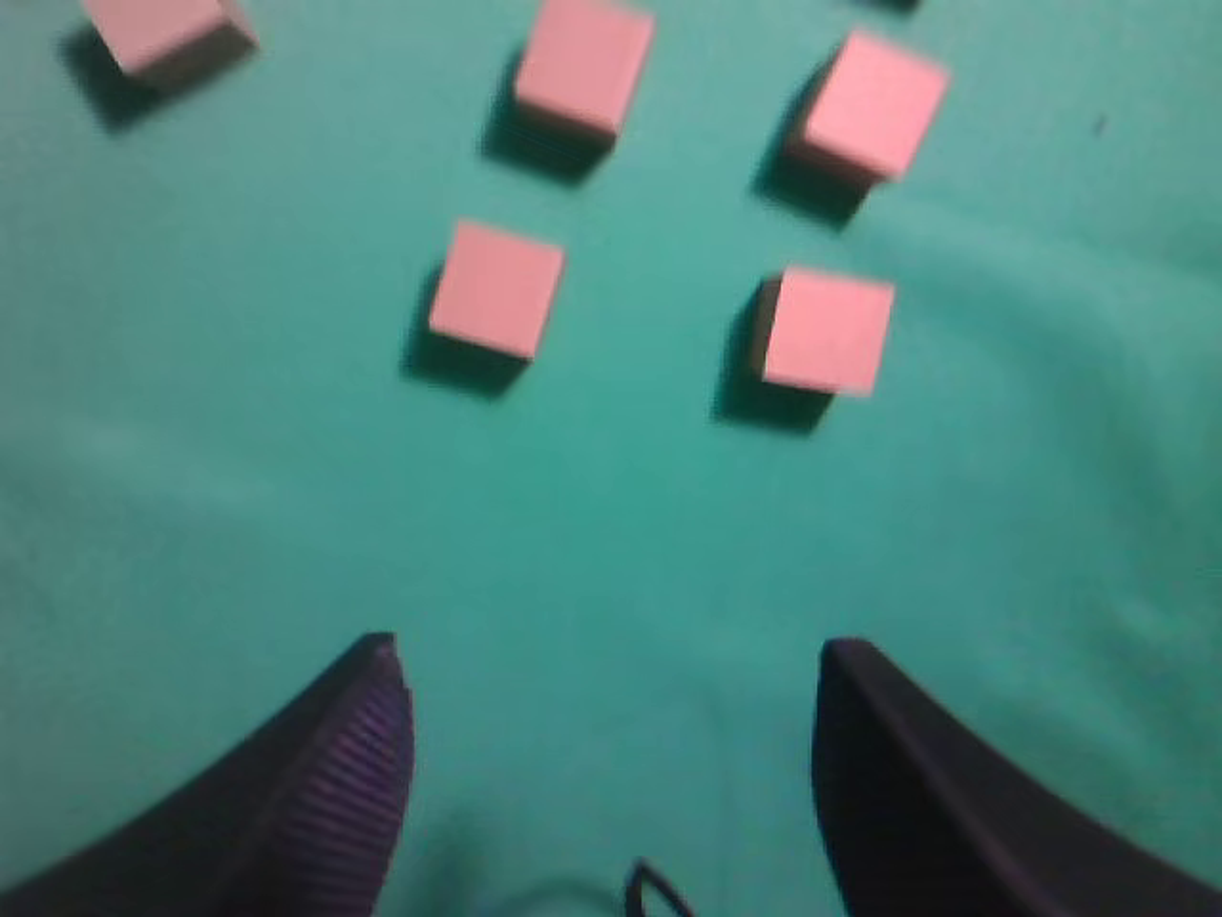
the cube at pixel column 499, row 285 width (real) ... 31 mm
